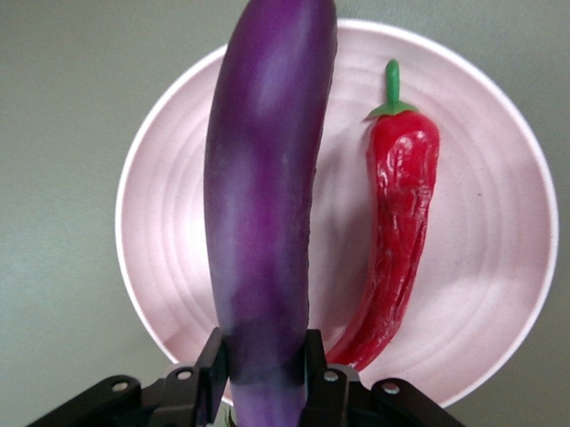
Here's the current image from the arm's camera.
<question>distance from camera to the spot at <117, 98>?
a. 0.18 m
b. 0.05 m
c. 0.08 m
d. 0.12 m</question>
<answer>a</answer>
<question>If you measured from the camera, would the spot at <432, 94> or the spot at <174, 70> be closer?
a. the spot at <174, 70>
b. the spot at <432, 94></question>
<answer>b</answer>
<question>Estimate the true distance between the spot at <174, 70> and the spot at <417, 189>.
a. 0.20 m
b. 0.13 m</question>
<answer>b</answer>
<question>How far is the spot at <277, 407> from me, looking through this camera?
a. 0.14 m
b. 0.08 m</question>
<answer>a</answer>
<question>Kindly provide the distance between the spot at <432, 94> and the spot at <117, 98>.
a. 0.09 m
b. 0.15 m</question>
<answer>b</answer>
